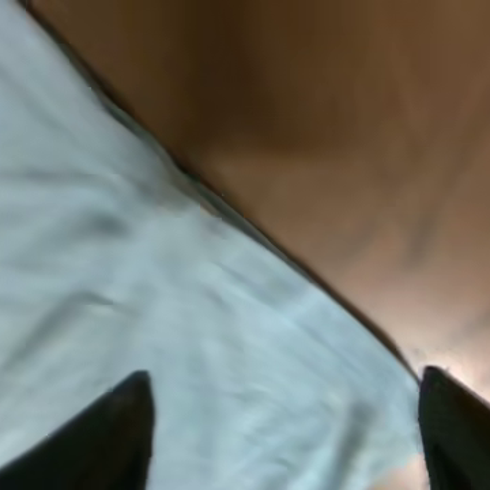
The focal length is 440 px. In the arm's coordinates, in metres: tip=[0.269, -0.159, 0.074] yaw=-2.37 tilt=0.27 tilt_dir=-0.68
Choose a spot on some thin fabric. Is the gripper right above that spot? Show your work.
Thin fabric: at (52, 278)
Where the gripper would land: (290, 292)
Gap right in the picture ≈ -0.103 m
Gap up in the picture ≈ 0.004 m
Picture right, in the arm's axes = (cos(yaw), sin(yaw)) = (cos(-2.37), sin(-2.37)) = (-0.717, -0.697)
Picture up, in the arm's axes = (-sin(yaw), cos(yaw)) = (0.697, -0.717)
Move = gap right × picture right + gap up × picture up = -0.103 × (-0.717, -0.697) + 0.004 × (0.697, -0.717) = (0.077, 0.069) m
Target = tip + move = (0.269, -0.159) + (0.077, 0.069) = (0.346, -0.090) m
Distance to move = √(0.077² + 0.069²) = 0.103 m
Lined up (within 0.02 m)? 0.103 ≥ 0.02, so no
